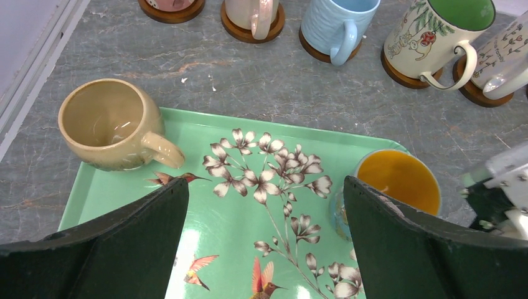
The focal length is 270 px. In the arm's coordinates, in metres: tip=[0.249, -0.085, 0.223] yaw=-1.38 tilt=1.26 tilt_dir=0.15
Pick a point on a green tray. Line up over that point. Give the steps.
Green tray: at (231, 230)
Going straight down, the gripper lands at: (244, 224)
Gap right in the picture: about -0.016 m
Gap up in the picture: about -0.008 m
Picture right, in the arm's axes = (cos(yaw), sin(yaw)) = (cos(-1.38), sin(-1.38)) = (0.190, -0.982)
Picture up, in the arm's axes = (-sin(yaw), cos(yaw)) = (0.982, 0.190)
Move = gap right * picture right + gap up * picture up = -0.016 * (0.190, -0.982) + (-0.008) * (0.982, 0.190) = (-0.011, 0.014) m
Target = tip + move = (0.249, -0.085) + (-0.011, 0.014) = (0.238, -0.071) m
Distance to move = sqrt((-0.011)^2 + 0.014^2) = 0.018 m
Lined up already (within 0.02 m)? 0.018 < 0.02, so yes
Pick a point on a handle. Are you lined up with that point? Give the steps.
Handle: at (169, 156)
Going straight down, the gripper lands at: (244, 224)
Gap right in the picture: about -0.087 m
Gap up in the picture: about 0.065 m
Picture right, in the arm's axes = (cos(yaw), sin(yaw)) = (cos(-1.38), sin(-1.38)) = (0.190, -0.982)
Picture up, in the arm's axes = (-sin(yaw), cos(yaw)) = (0.982, 0.190)
Move = gap right * picture right + gap up * picture up = -0.087 * (0.190, -0.982) + 0.065 * (0.982, 0.190) = (0.047, 0.098) m
Target = tip + move = (0.249, -0.085) + (0.047, 0.098) = (0.296, 0.013) m
Distance to move = sqrt(0.047^2 + 0.098^2) = 0.109 m
Lined up (within 0.02 m)? 0.109 >= 0.02, so no
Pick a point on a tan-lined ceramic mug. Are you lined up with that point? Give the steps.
Tan-lined ceramic mug: at (111, 121)
Going straight down, the gripper lands at: (244, 224)
Gap right in the picture: about -0.174 m
Gap up in the picture: about 0.121 m
Picture right, in the arm's axes = (cos(yaw), sin(yaw)) = (cos(-1.38), sin(-1.38)) = (0.190, -0.982)
Picture up, in the arm's axes = (-sin(yaw), cos(yaw)) = (0.982, 0.190)
Move = gap right * picture right + gap up * picture up = -0.174 * (0.190, -0.982) + 0.121 * (0.982, 0.190) = (0.086, 0.194) m
Target = tip + move = (0.249, -0.085) + (0.086, 0.194) = (0.335, 0.109) m
Distance to move = sqrt(0.086^2 + 0.194^2) = 0.212 m
Lined up (within 0.02 m)? 0.212 >= 0.02, so no
